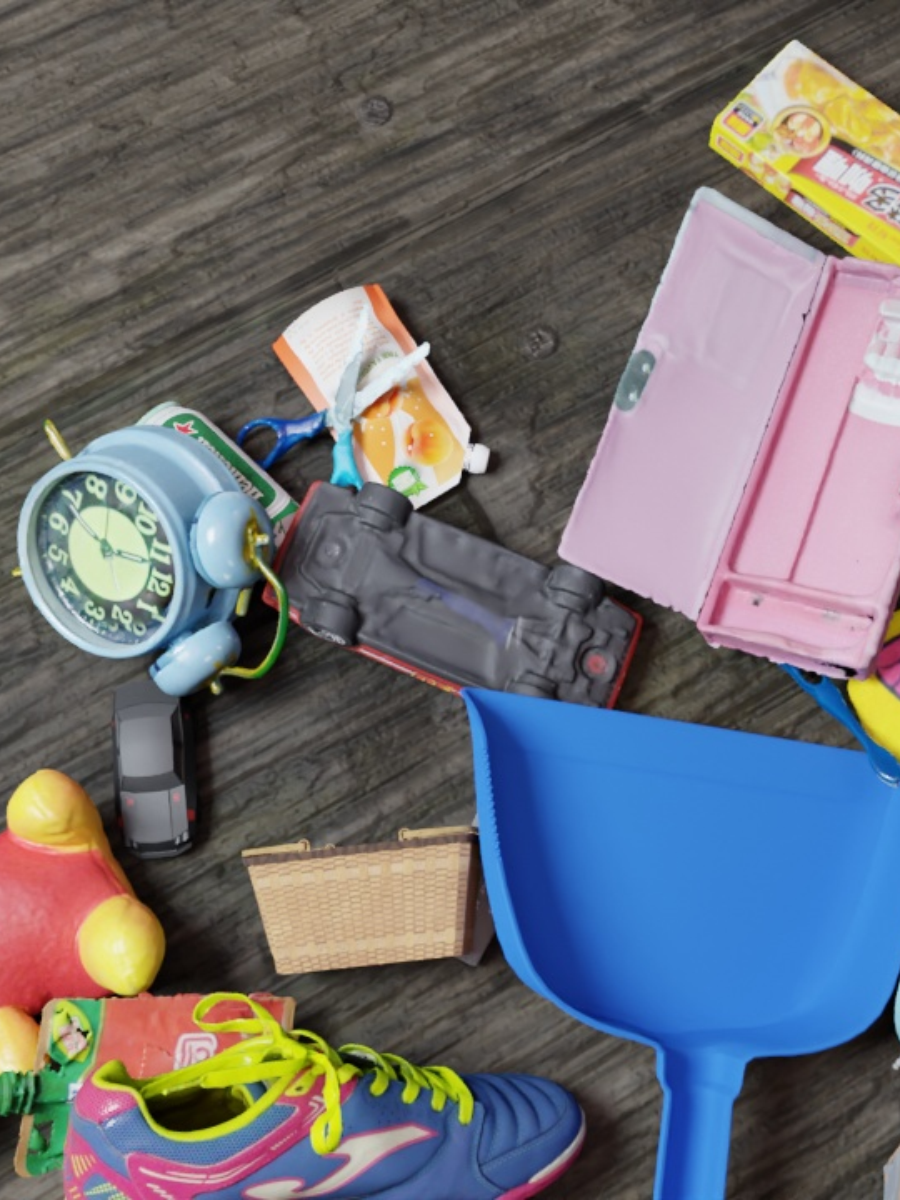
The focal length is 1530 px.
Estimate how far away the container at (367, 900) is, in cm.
74.4
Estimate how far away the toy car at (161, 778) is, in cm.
78.0
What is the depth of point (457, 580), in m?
0.756
